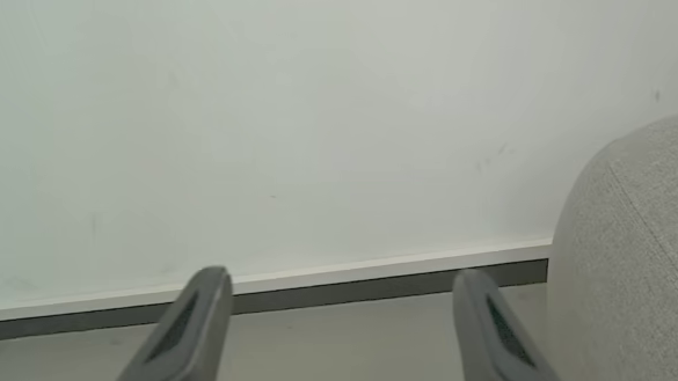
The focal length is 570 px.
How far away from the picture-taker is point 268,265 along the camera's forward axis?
2.725 ft

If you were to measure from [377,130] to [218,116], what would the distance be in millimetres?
200

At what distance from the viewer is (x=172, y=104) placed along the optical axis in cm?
72.4

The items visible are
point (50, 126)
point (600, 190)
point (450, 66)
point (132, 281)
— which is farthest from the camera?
point (132, 281)

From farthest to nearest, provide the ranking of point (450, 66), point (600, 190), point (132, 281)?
point (132, 281)
point (450, 66)
point (600, 190)

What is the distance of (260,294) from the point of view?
0.852m

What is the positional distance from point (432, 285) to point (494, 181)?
0.599ft

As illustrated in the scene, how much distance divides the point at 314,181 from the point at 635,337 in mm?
496

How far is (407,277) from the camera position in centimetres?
81.0

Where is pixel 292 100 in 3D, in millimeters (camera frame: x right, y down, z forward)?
(-59, -109, 704)

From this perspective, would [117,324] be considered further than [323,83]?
Yes

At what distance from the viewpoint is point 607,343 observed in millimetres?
343

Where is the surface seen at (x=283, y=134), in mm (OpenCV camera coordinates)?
(-73, -69, 726)

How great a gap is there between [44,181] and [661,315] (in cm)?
77.7

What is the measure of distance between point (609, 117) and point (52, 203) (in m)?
0.753

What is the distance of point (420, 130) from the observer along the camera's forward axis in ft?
2.310

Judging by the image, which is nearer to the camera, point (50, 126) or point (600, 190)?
point (600, 190)

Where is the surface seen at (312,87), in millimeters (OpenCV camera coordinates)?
(-34, -122, 694)

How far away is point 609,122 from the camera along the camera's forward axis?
2.209ft

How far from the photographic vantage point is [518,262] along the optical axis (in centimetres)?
76.8

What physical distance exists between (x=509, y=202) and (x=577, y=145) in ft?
0.357

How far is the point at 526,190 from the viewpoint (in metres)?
0.728

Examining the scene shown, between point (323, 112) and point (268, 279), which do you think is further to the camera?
point (268, 279)
